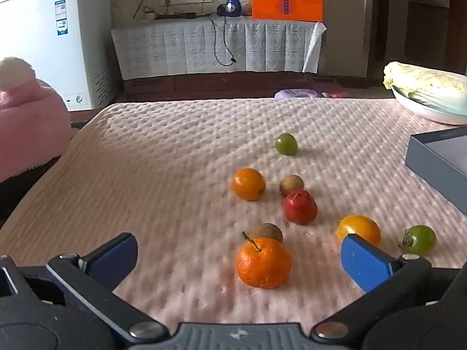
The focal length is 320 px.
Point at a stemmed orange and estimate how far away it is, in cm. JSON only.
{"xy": [264, 262], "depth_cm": 21.2}
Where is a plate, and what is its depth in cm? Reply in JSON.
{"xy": [429, 111], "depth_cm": 47.5}
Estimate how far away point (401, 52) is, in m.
3.220
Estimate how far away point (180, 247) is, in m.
0.258
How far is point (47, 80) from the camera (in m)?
1.506
